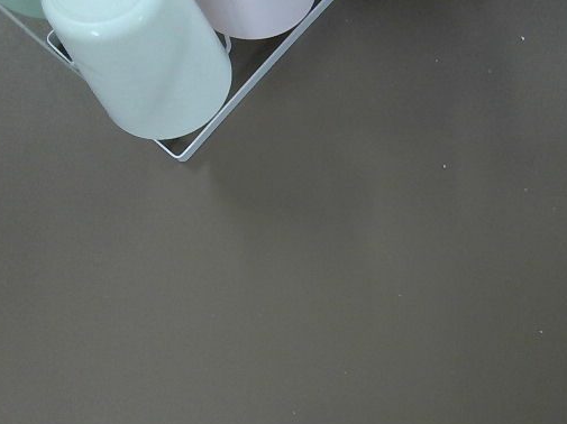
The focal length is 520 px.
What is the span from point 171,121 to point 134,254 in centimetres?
13.3

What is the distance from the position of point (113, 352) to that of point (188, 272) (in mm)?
77

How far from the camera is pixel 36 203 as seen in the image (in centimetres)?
38.5

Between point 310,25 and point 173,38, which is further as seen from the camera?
point 310,25

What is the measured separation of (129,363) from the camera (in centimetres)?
37.1

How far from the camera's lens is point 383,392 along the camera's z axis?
35.8 cm

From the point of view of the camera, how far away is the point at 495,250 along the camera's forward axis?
1.189 ft

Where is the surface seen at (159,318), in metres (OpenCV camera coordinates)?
(-0.087, 0.075, 0.372)

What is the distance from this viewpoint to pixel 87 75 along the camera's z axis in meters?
0.254

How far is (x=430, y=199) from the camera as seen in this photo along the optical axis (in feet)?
1.209

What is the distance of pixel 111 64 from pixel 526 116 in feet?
0.928

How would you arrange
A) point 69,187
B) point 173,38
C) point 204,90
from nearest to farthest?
point 173,38 < point 204,90 < point 69,187

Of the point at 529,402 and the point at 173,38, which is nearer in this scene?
the point at 173,38

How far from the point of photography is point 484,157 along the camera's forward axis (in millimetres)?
369

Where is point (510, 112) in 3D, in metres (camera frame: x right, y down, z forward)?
(0.163, -0.072, 0.370)

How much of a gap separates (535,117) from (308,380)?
0.814ft

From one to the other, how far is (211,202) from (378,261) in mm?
127

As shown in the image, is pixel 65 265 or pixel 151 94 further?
pixel 65 265

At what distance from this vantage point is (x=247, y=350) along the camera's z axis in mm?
367

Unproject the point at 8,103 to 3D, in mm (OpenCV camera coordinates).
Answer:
(-200, -79, 393)

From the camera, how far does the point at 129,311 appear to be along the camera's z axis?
37.4cm

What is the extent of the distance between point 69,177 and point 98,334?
0.115 metres

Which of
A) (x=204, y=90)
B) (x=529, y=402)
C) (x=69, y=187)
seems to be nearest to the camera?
(x=204, y=90)
